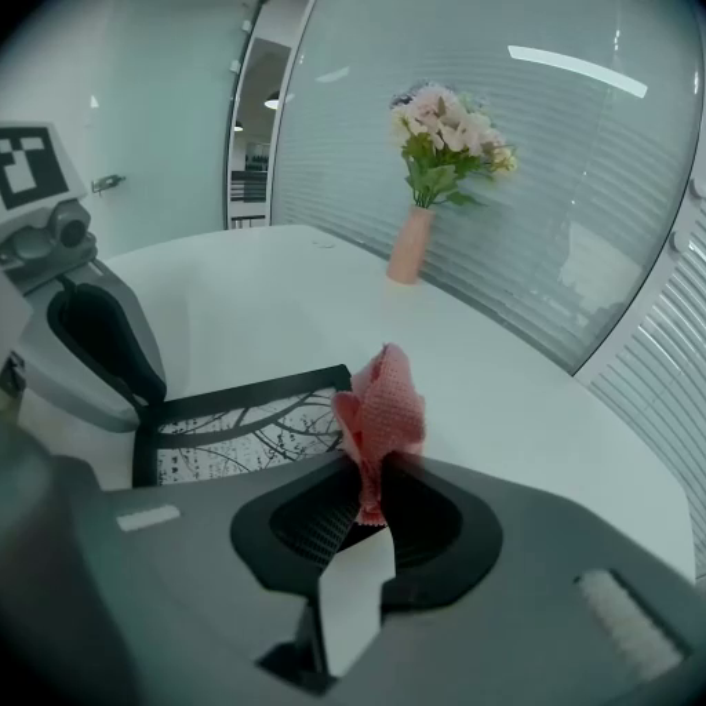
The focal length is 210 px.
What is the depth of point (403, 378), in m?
0.107
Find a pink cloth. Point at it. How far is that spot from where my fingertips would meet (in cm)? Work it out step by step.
Where the fingertips would meet: pixel (358, 447), depth ≈ 10.7 cm
Pink cloth: pixel (379, 418), depth ≈ 10.1 cm
Ahead = object depth − fingertip depth = 10.1 − 10.7 = -0.6 cm
Right of the fingertips ≈ 1.1 cm
Down from the fingertips ≈ -1.9 cm
Straight-line distance = √(ahead² + right² + down²) = √((-0.6)² + 1.1² + (-1.9)²) = 2.3 cm
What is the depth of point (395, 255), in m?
0.343
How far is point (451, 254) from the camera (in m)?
0.366
